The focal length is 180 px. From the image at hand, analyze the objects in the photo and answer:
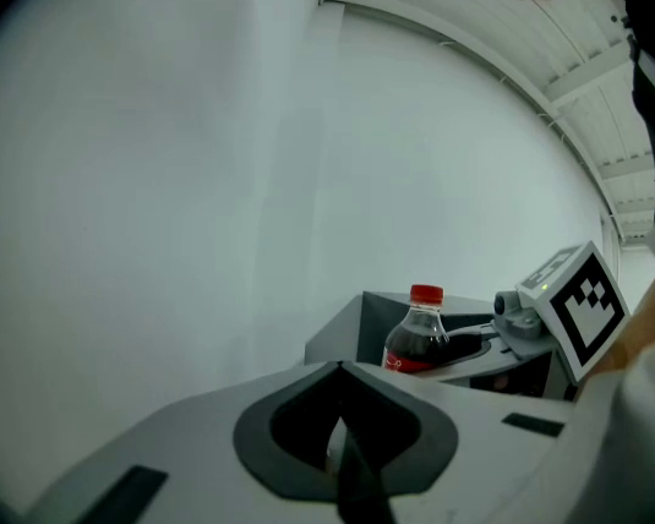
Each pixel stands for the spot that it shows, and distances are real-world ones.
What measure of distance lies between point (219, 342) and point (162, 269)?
24.7cm

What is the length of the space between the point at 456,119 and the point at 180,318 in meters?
1.343

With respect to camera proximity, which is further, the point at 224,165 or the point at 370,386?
the point at 224,165

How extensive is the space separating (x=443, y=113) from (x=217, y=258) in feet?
3.629

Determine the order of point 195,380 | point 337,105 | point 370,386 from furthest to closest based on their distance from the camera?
point 337,105 → point 195,380 → point 370,386

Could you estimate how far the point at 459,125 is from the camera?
663 mm

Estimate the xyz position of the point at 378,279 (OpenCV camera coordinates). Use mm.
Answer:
(167, 57, 585)

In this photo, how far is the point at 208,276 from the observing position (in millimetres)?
438

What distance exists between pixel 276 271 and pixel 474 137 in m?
1.088

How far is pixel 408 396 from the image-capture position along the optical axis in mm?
61

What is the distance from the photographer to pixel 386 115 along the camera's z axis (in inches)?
24.10

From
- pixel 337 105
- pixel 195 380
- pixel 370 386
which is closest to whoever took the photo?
pixel 370 386

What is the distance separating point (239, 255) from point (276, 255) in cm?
9.6

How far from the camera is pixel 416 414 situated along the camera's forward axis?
0.048 meters

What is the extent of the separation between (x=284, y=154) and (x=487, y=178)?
897mm

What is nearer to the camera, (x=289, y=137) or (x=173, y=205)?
(x=173, y=205)

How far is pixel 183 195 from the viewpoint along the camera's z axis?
1.399ft

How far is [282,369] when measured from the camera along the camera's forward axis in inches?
18.24

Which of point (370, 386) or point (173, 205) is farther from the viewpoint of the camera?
point (173, 205)

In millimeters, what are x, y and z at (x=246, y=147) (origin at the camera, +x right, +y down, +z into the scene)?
(-232, -330, 466)

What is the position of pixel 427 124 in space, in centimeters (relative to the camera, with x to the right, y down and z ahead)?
(42.6, -60.0, 63.7)

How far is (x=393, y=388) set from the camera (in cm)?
6.9

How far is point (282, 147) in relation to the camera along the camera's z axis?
49.3cm
